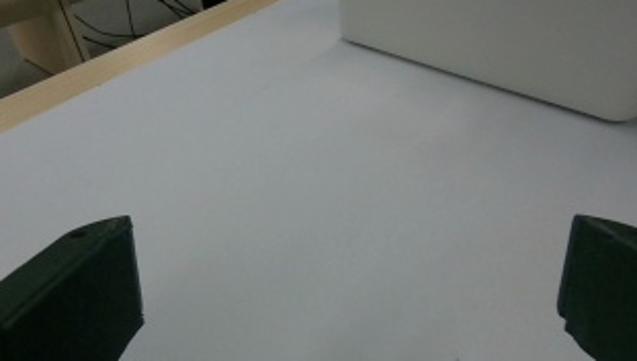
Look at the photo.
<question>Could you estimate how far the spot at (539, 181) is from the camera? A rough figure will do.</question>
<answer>29 centimetres</answer>
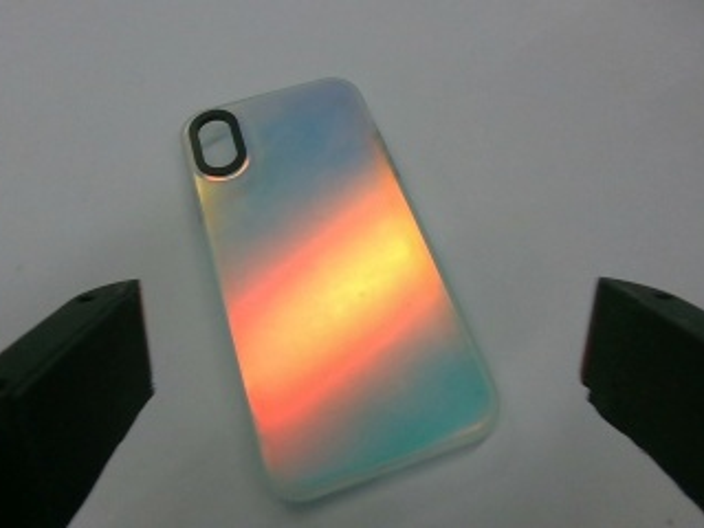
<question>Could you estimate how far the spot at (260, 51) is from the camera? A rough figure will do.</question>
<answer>22 centimetres</answer>
